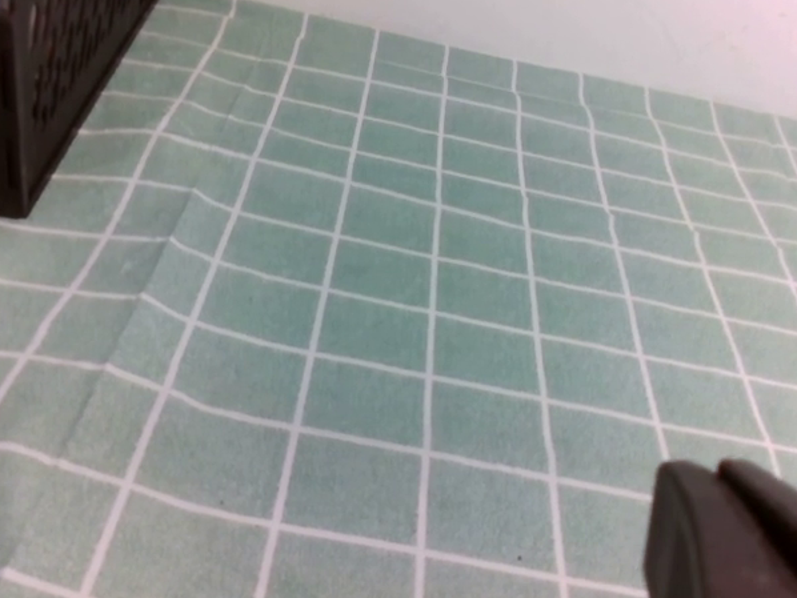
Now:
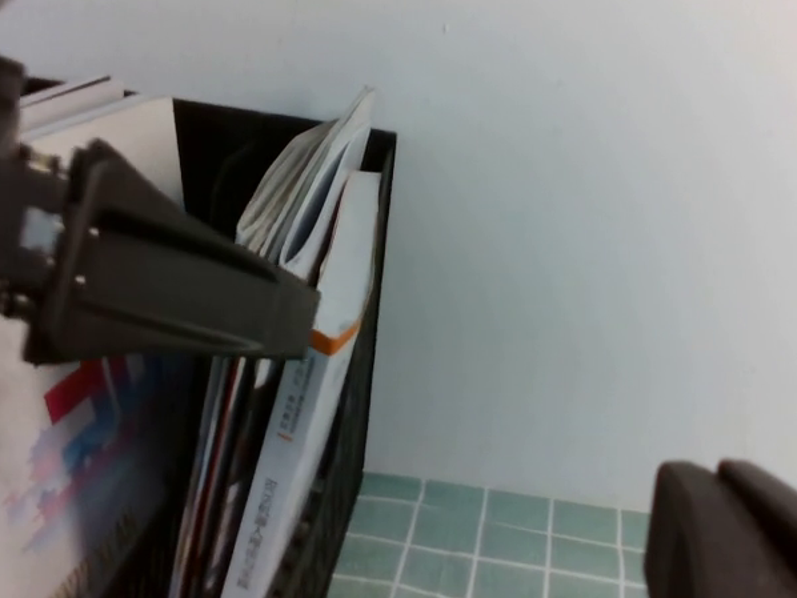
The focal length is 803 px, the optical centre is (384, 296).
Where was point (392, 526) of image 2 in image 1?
[196, 31]
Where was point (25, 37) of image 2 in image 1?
out of view
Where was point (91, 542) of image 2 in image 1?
out of view
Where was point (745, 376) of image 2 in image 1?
out of view
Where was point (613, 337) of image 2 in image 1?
out of view
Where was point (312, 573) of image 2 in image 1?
[91, 4]
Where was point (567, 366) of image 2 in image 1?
out of view
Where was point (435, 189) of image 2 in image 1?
out of view
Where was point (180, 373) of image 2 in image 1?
out of view
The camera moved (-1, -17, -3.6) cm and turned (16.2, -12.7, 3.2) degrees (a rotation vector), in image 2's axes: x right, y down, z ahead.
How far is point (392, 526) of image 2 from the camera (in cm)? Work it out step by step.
Match in image 1: (196, 31)
Lens distortion: small
With the camera's turn undone = (196, 31) rotated by (-16.2, 12.7, -3.2) degrees = (376, 277)
Shift in y = 277 − 526 = -249 px
Pixels from centre = 277 − 296 = -19 px
Depth = (focal length × move down − pixels from centre × move ahead) ÷ shift = (803 × (-17) − (-19) × (-3.6)) ÷ (-249) = (-13651 − 68.4) ÷ (-249) = -13719.4 ÷ (-249) = 55.1 cm
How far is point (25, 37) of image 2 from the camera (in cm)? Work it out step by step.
Match in image 1: out of view, so can't triangulate
Estimated depth ≈ 51.5 cm
